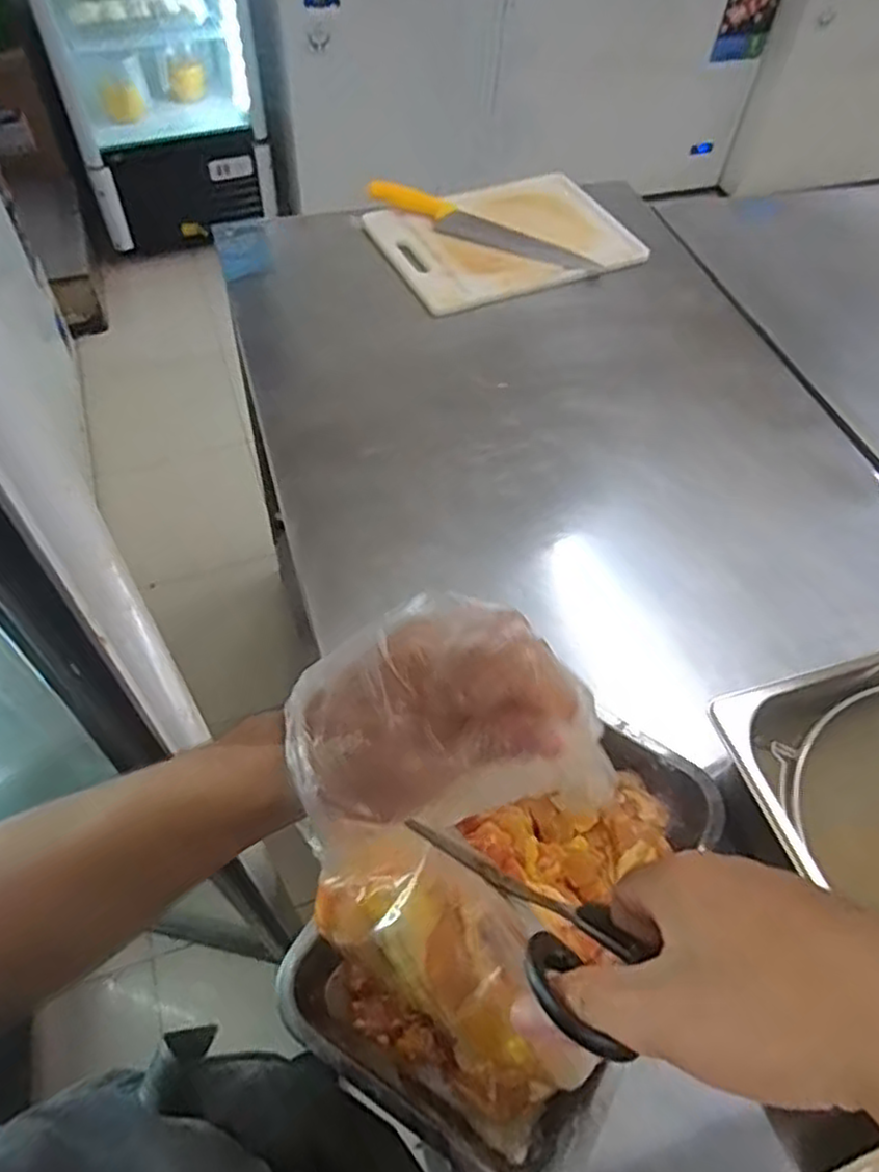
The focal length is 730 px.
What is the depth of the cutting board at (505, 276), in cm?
106.0
